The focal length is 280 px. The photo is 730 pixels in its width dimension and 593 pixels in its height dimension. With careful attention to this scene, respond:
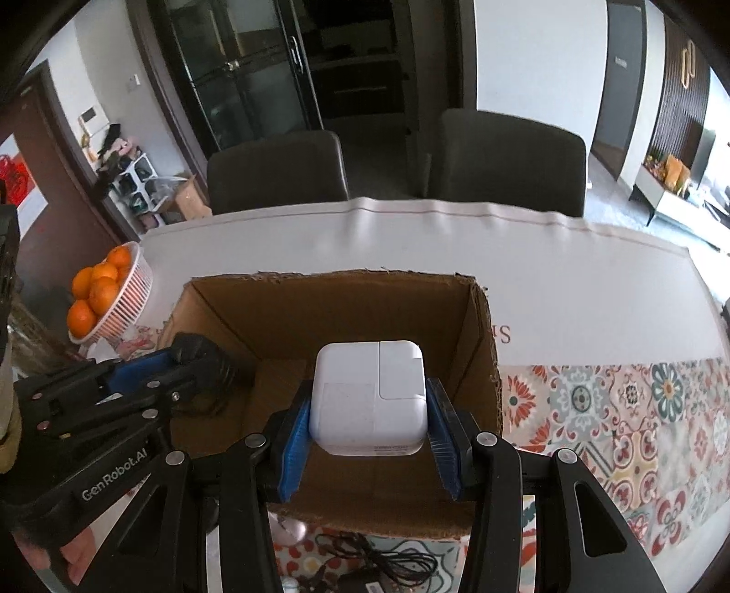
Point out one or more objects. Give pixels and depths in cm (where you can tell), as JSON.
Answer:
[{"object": "patterned cloth", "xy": [615, 410]}, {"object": "white power adapter", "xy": [370, 402], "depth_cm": 9.7}, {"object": "open cardboard box", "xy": [480, 329], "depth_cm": 15.9}, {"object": "white mouse", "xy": [288, 524], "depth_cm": 19.9}]

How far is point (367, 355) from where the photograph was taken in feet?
0.357

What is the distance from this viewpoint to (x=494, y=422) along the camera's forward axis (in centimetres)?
11.9

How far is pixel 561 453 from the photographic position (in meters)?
0.062

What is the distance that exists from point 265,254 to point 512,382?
1.340 ft

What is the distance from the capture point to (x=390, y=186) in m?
1.680

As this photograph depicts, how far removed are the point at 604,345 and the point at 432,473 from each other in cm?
27.4

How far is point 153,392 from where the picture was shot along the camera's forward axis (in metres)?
0.090

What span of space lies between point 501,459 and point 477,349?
0.340 feet

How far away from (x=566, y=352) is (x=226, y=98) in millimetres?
1715

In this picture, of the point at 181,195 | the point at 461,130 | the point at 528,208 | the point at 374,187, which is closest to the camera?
the point at 461,130

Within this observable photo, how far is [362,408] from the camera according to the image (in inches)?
3.78

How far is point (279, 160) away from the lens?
0.494m

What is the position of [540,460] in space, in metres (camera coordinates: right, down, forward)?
(0.053, 0.045, 0.067)

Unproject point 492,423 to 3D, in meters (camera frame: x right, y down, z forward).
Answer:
(0.060, 0.053, 0.121)

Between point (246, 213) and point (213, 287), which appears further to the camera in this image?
point (246, 213)

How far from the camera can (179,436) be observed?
0.591 feet

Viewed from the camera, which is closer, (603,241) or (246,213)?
(603,241)
